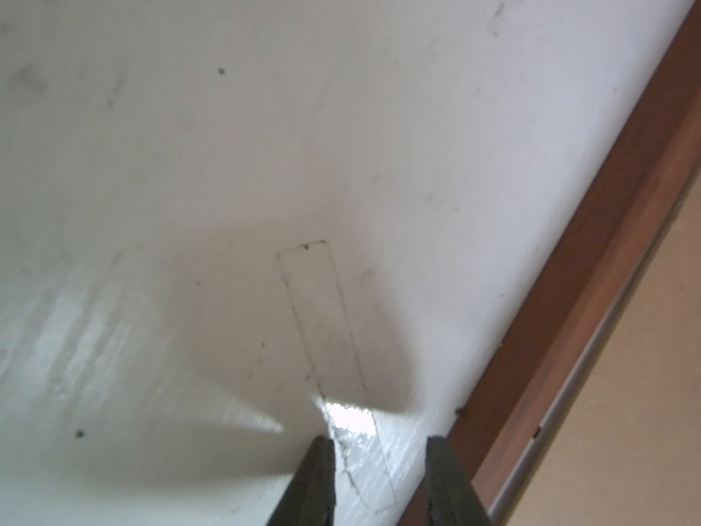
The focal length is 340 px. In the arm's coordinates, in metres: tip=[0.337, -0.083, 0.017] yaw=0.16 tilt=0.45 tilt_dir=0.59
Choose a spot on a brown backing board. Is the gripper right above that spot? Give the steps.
Brown backing board: pixel (700, 77)
Spot straight below the gripper: (371, 444)
Offset right in the picture ≈ 0.105 m
Offset up in the picture ≈ 0.097 m
Picture right, in the arm's axes = (cos(yaw), sin(yaw)) = (cos(0.16), sin(0.16)) = (0.987, 0.159)
Picture up, in the arm's axes = (-sin(yaw), cos(yaw)) = (-0.159, 0.987)
Move = offset right × picture right + offset up × picture up = 0.105 × (0.987, 0.159) + 0.097 × (-0.159, 0.987) = (0.088, 0.112) m
Target = tip + move = (0.337, -0.083) + (0.088, 0.112) = (0.425, 0.029) m
Length of the move = √(0.088² + 0.112²) = 0.142 m
Lined up (within 0.02 m)? 0.142 ≥ 0.02, so no
